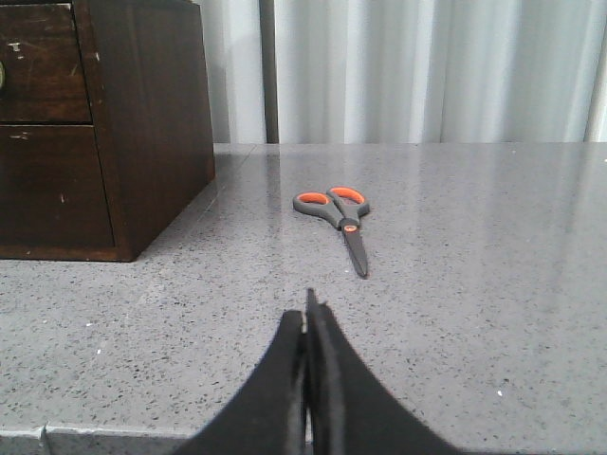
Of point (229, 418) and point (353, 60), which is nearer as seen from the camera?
point (229, 418)

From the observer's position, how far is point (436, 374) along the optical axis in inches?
10.10

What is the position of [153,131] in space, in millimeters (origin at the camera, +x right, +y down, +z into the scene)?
(-131, -76, 416)

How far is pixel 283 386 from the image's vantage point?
79 mm

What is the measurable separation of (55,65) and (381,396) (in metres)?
0.343

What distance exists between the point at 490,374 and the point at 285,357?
20.7 cm

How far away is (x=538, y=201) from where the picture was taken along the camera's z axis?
1.678ft

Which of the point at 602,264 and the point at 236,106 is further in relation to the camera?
the point at 236,106

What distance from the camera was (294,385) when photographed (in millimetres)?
80

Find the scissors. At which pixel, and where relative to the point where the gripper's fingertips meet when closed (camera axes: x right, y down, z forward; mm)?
(340, 216), offset (36, -32, 338)

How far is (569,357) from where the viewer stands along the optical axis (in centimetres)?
26.8

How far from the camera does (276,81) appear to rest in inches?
30.60

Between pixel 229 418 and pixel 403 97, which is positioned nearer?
pixel 229 418

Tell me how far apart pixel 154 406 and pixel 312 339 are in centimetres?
17.8

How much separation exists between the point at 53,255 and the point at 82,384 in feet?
0.565

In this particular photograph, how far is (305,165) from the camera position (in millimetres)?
672

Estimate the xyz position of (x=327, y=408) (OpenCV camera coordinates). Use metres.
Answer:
(0.004, 0.030, 0.075)

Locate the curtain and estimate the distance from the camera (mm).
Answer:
(427, 71), 740 mm

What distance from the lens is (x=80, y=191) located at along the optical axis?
36.4 centimetres
